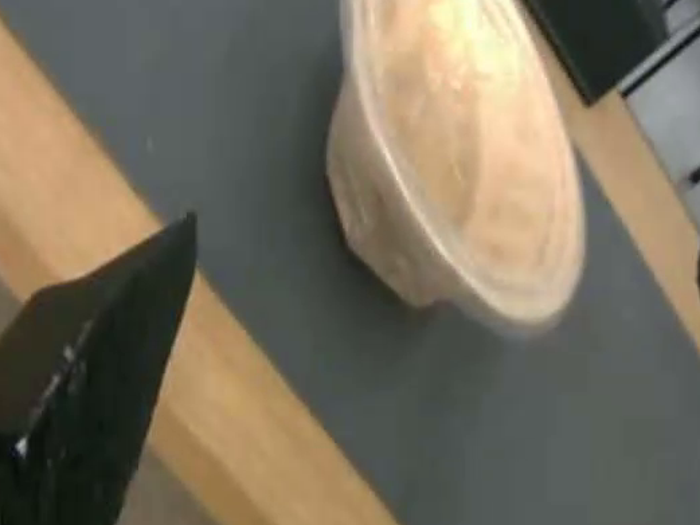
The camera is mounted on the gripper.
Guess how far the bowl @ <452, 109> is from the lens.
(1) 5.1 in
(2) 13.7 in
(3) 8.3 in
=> (2)
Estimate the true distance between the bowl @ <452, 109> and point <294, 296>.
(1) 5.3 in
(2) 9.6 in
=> (1)
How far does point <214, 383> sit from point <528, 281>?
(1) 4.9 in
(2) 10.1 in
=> (1)
